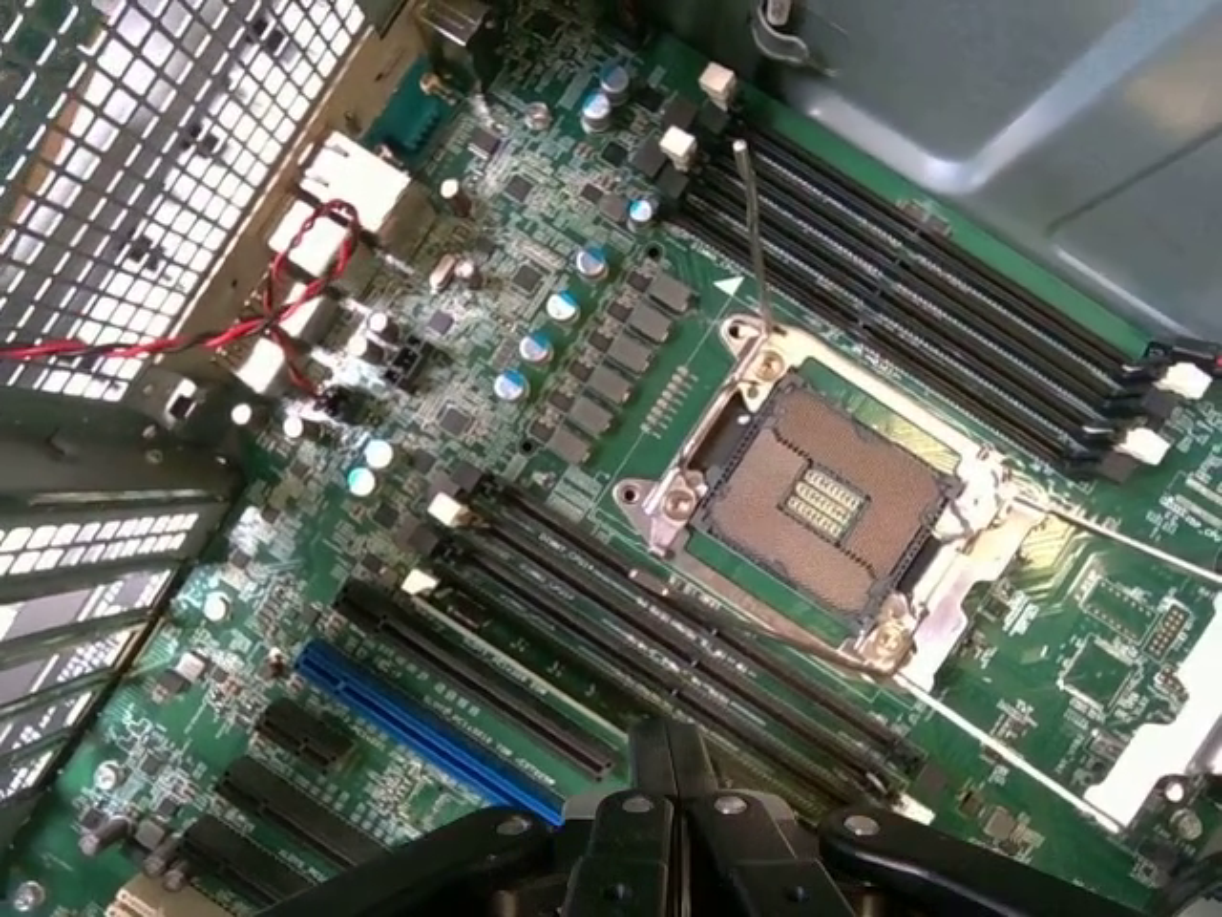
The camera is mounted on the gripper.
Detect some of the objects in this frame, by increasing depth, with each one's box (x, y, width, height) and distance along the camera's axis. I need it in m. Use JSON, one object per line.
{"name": "black memory slot", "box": [183, 816, 130, 90], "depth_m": 0.206}
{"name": "black memory slot", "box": [216, 757, 170, 110], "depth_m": 0.206}
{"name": "blue expansion slot", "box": [296, 640, 267, 185], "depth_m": 0.207}
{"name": "black expansion slot", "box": [256, 697, 97, 71], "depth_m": 0.207}
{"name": "black memory slot", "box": [334, 581, 285, 198], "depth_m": 0.207}
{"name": "black memory slot", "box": [693, 183, 422, 262], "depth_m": 0.208}
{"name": "black memory slot", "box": [748, 126, 382, 254], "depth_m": 0.209}
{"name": "black memory slot", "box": [676, 197, 426, 265], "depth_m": 0.209}
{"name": "black memory slot", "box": [699, 160, 426, 266], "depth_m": 0.209}
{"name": "black memory slot", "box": [447, 554, 397, 258], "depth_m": 0.210}
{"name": "black memory slot", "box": [462, 543, 401, 261], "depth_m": 0.211}
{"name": "black memory slot", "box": [760, 153, 389, 246], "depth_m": 0.213}
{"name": "metal CPU socket", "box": [697, 376, 262, 241], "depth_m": 0.214}
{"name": "black memory slot", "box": [487, 506, 407, 279], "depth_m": 0.215}
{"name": "green motherboard", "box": [15, 13, 1207, 904], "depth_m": 0.217}

